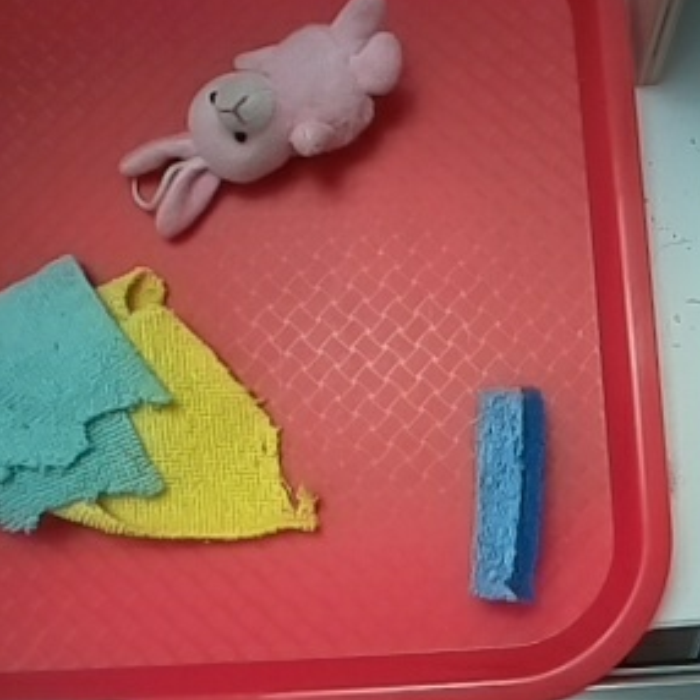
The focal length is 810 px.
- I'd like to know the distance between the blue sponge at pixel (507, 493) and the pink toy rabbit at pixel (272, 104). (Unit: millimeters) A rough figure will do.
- About 158 mm
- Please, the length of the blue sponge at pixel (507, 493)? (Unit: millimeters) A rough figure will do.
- About 74 mm
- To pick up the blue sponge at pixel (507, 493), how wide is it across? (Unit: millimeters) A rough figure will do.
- About 23 mm
